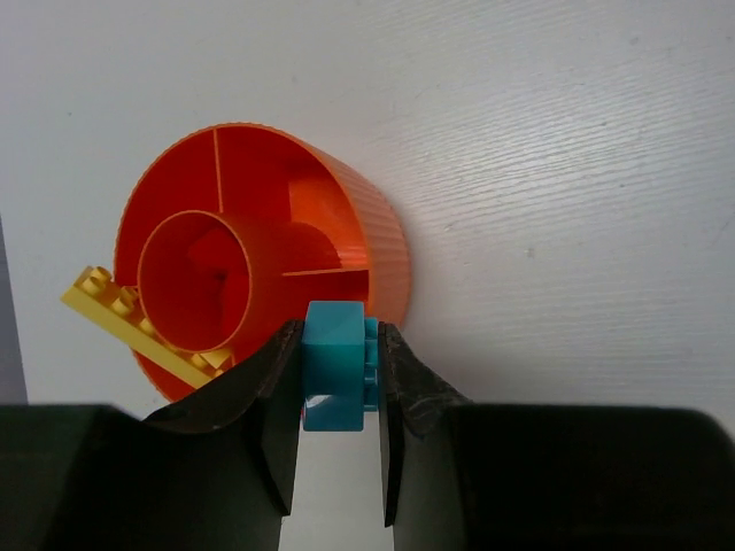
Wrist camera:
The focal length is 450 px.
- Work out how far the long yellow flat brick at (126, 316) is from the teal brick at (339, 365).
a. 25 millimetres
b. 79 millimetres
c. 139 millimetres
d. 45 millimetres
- c. 139 millimetres
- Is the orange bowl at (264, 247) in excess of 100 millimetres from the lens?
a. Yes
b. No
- a. Yes
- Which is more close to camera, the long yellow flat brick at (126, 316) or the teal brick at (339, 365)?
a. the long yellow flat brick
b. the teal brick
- b. the teal brick
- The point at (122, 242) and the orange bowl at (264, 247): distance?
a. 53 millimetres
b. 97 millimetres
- b. 97 millimetres
